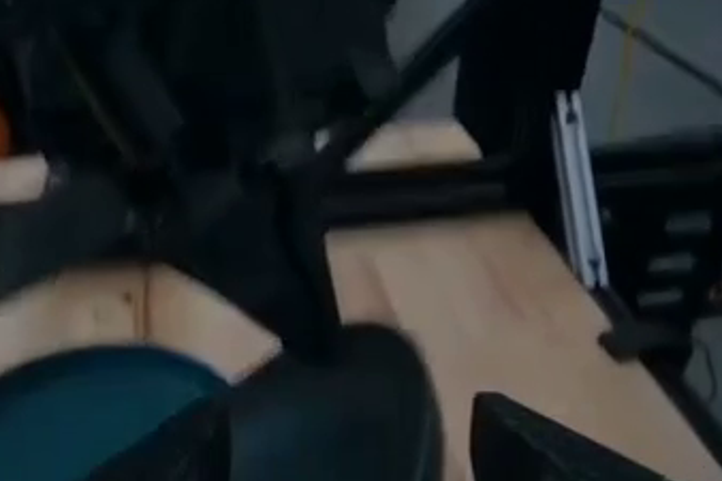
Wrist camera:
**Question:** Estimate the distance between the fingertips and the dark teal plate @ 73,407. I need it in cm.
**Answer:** ~35.2 centimeters

